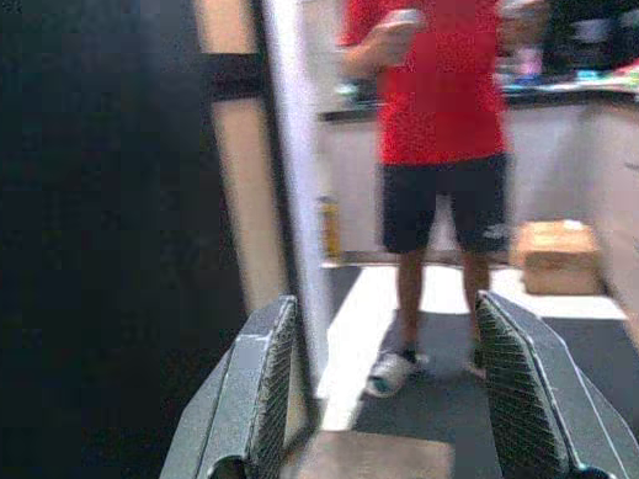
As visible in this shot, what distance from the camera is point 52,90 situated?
29.1 centimetres

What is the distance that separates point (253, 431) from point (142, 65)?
0.361 meters

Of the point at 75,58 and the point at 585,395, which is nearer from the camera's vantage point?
the point at 585,395

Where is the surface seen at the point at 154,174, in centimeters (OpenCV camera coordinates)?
(-12.6, -4.9, 38.6)

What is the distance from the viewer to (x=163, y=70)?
1.313 feet

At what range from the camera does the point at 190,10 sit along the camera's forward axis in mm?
442

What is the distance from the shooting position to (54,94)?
293 millimetres

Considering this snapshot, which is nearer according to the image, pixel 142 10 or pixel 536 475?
pixel 536 475

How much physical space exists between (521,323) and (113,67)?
0.336 metres

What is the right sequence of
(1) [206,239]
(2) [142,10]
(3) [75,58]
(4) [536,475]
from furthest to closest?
(1) [206,239]
(2) [142,10]
(3) [75,58]
(4) [536,475]

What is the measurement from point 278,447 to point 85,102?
0.960 ft

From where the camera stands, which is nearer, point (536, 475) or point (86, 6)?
point (536, 475)

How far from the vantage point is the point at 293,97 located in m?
1.293

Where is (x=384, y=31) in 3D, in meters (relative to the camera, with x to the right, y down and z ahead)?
(0.154, -0.490, 1.194)

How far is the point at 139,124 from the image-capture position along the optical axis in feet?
1.216

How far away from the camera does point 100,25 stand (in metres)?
0.331

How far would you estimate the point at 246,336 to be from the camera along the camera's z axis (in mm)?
90

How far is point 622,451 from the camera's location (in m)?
0.067

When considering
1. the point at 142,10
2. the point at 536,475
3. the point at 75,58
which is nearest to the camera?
the point at 536,475

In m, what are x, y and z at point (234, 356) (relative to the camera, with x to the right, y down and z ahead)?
(-0.014, 0.020, 0.085)

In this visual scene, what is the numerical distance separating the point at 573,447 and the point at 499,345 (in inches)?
1.04

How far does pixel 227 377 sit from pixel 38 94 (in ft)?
0.878

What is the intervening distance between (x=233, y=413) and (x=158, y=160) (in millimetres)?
348
